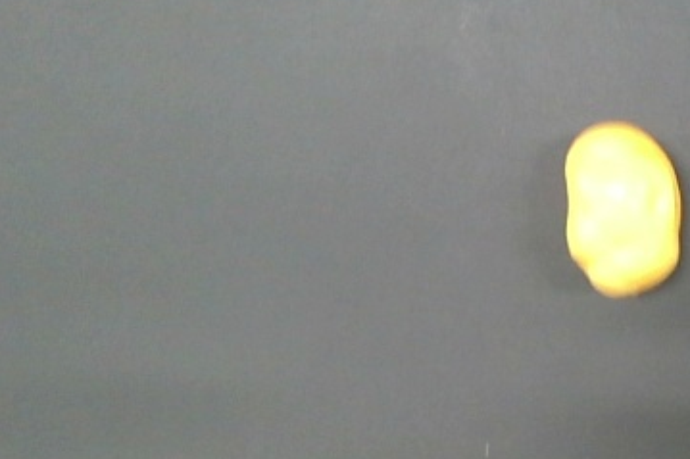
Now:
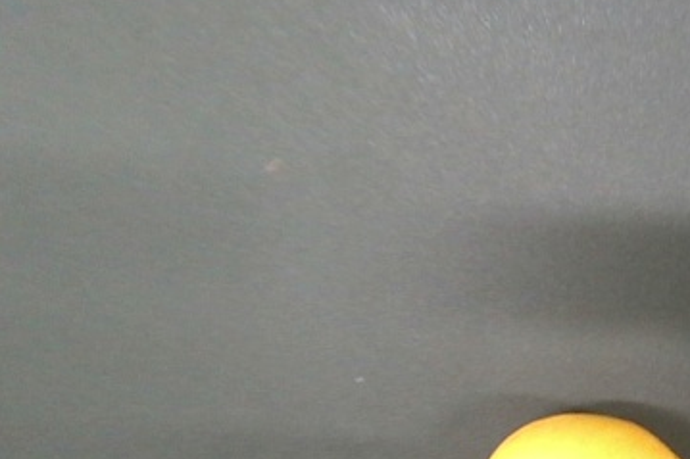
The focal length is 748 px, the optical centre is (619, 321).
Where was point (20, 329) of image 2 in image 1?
[348, 116]
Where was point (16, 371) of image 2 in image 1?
[345, 138]
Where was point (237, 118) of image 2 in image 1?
[453, 7]
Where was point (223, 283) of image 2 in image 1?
[445, 87]
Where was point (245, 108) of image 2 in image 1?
[457, 3]
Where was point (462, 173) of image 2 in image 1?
[555, 28]
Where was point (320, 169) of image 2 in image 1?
[491, 30]
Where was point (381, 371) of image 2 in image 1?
[519, 127]
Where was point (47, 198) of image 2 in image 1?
[365, 51]
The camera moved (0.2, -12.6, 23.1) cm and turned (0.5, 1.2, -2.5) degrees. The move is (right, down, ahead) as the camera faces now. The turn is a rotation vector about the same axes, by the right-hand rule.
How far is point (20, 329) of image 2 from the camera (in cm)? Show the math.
Same point in image 1: (348, 116)
Lens distortion: too large to triangulate
Depth ≈ 20.4 cm
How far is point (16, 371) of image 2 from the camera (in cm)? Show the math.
Same point in image 1: (345, 138)
Lens distortion: too large to triangulate
Depth ≈ 20.8 cm
